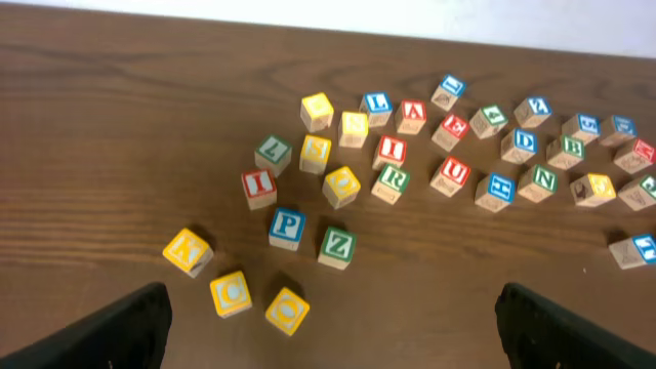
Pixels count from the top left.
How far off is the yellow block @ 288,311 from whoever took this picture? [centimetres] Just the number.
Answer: 29.2
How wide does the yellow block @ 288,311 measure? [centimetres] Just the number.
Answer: 3.0
